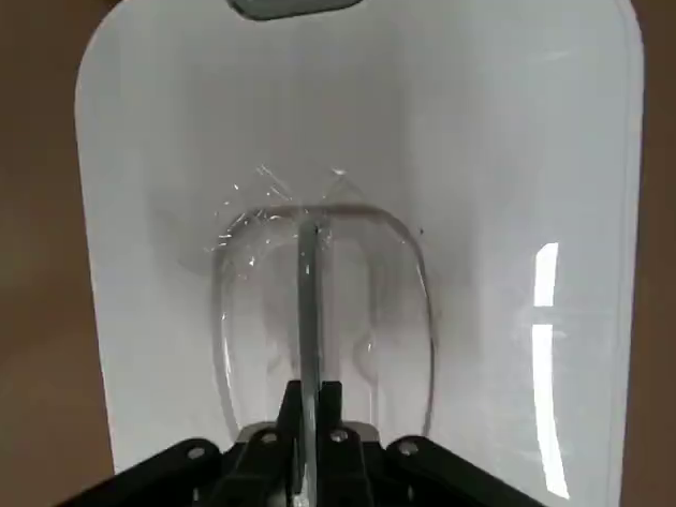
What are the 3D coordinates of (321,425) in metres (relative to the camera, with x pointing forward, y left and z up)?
(0.119, 0.005, -0.049)

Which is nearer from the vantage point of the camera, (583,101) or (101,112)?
(583,101)

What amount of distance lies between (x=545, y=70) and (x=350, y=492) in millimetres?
162

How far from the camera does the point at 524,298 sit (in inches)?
6.88

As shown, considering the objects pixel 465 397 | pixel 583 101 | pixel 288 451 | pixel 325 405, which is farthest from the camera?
pixel 465 397

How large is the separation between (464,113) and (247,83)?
0.311 feet

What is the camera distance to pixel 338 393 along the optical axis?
0.137m

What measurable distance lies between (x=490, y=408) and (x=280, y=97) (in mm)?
165

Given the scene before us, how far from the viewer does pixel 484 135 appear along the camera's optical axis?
0.547 feet

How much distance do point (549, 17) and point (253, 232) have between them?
0.486ft

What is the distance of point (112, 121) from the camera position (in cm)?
20.0

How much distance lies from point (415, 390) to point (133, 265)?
150 mm

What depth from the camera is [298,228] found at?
0.598 feet

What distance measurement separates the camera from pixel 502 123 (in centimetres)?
16.5

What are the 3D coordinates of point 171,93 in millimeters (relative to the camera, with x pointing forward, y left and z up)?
(191, 77, 74)

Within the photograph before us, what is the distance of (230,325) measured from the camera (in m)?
0.202

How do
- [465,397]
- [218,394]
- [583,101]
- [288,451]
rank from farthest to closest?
[218,394]
[465,397]
[583,101]
[288,451]

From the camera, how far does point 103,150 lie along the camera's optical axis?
0.667 ft

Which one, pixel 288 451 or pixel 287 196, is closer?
pixel 288 451

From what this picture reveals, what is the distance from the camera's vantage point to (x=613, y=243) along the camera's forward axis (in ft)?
0.542

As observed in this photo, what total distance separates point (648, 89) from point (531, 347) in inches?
4.31

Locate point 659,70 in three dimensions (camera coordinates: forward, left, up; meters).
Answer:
(0.151, -0.118, 0.068)
